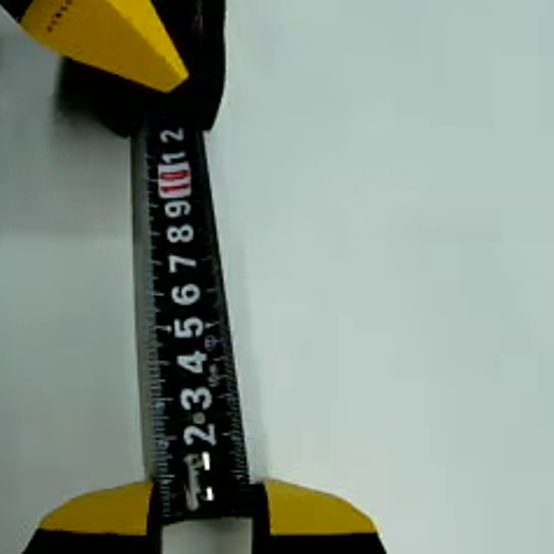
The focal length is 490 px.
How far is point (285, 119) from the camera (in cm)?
18.6
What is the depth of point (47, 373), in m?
0.143
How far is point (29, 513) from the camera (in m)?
0.123
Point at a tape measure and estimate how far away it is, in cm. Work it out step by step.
Pixel: (189, 380)
Edges: (140, 325), (226, 316)
Size in pixels = √((226 - 140)² + (325 - 316)²) = 86 px
True size ≈ 2.2 cm
Depth = focal length · true size / size in pixels = 490 · 2.2 / 86 = 12.5 cm
